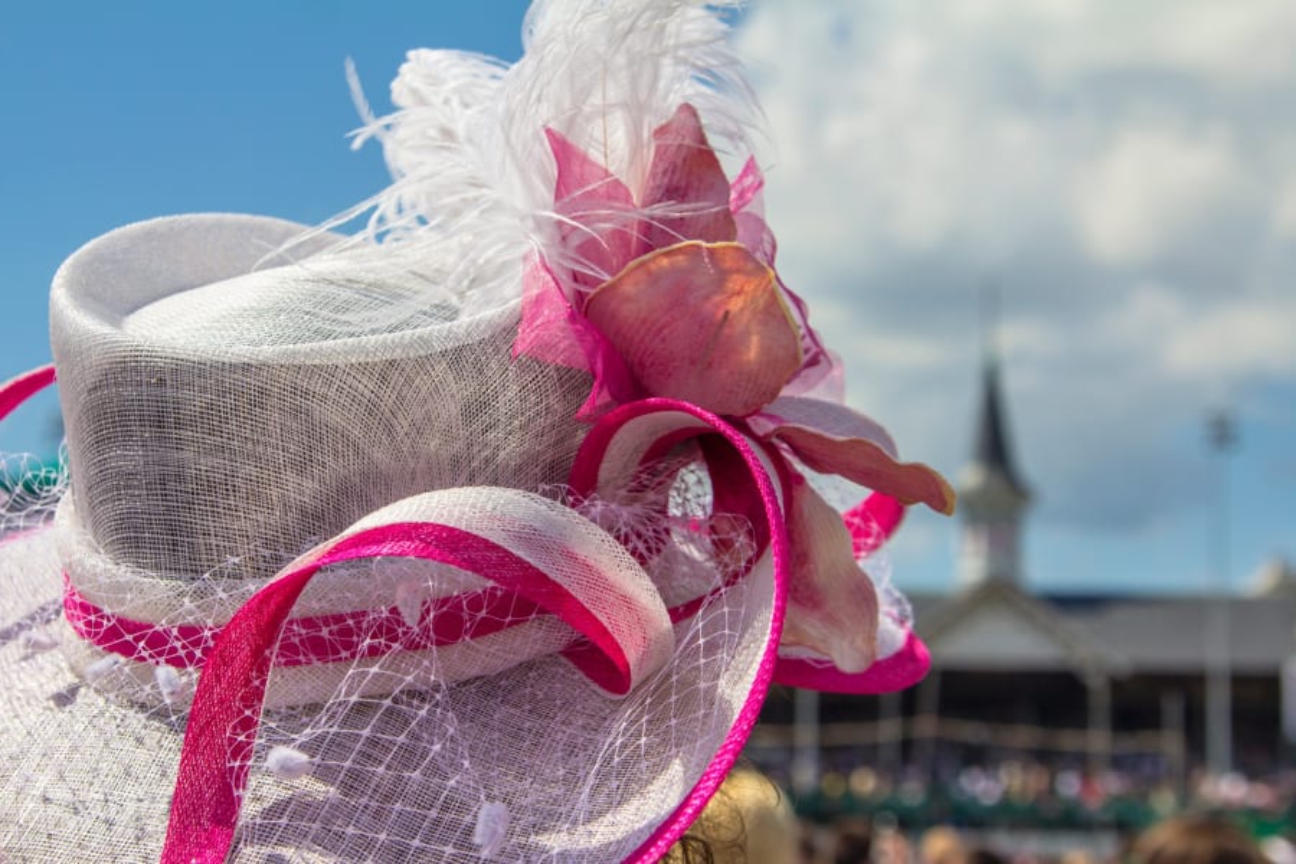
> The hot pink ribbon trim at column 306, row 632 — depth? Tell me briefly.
That's 76.5 cm.
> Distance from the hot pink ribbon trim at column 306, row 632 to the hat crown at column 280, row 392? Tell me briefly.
roughly 7.9 cm
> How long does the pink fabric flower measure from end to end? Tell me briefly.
I'd guess 21.3 cm.
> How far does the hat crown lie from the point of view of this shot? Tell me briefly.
Its depth is about 76.8 cm.
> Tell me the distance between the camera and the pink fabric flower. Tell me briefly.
Roughly 79.0 cm from the viewpoint.
